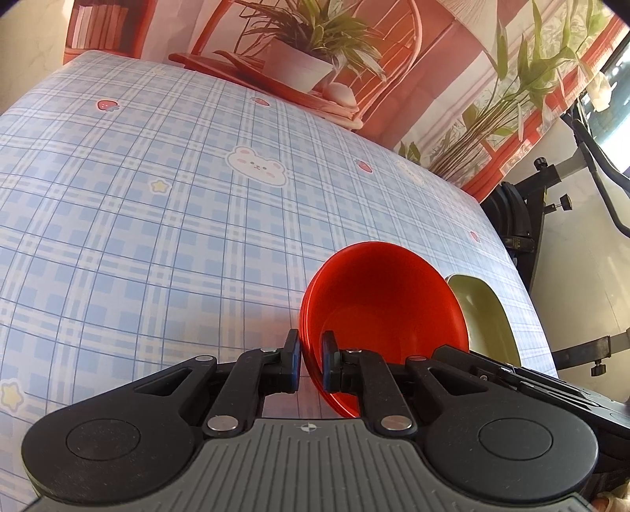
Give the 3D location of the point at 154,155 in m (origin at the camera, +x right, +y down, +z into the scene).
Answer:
(-0.130, -0.094, 0.213)

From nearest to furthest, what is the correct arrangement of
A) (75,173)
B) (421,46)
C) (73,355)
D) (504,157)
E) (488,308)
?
(73,355) < (75,173) < (488,308) < (421,46) < (504,157)

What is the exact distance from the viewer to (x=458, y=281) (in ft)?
1.002

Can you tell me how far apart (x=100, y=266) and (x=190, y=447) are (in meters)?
0.144

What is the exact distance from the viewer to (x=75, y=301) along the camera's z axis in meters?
0.127

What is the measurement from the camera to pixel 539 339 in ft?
1.380

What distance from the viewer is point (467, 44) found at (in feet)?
1.354

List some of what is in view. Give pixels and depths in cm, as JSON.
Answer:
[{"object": "green plate", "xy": [484, 319], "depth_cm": 30.8}, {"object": "tablecloth", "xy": [158, 236], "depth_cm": 17.8}, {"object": "red bowl", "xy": [386, 299], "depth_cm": 20.9}]

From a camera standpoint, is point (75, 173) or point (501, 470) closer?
point (501, 470)

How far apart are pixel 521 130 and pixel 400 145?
0.374 metres

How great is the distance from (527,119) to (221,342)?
87.3 centimetres

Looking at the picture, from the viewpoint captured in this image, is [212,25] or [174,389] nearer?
[174,389]

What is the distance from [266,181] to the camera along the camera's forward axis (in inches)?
10.39

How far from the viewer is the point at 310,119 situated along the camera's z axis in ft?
1.330

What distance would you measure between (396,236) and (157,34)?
534 mm

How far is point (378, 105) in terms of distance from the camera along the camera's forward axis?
0.564m

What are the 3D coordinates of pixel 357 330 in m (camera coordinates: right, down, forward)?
(0.034, 0.044, 0.201)

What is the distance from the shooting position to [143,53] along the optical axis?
1.233ft
